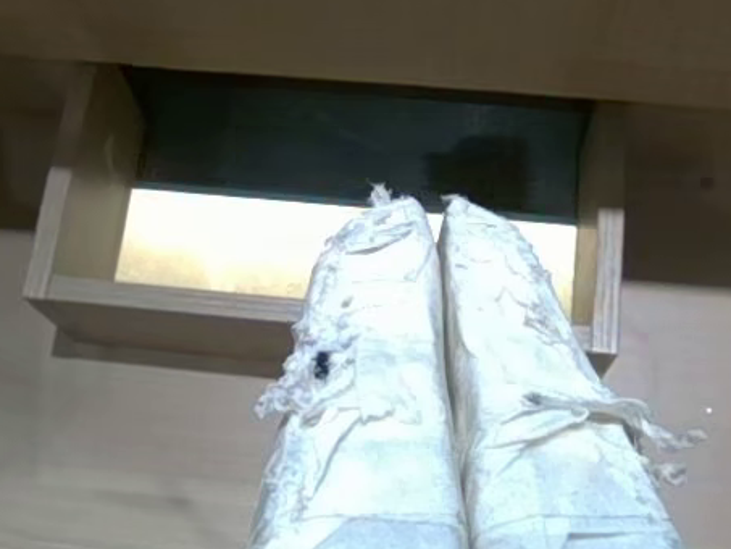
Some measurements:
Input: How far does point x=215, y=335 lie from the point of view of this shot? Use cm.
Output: 73.8cm
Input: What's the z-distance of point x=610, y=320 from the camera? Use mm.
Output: 681mm
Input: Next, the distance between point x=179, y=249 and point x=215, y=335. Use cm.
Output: 14.5cm
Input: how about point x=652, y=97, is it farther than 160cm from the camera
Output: nope
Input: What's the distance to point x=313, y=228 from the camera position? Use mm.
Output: 870mm
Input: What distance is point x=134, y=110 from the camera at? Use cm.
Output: 85.0cm
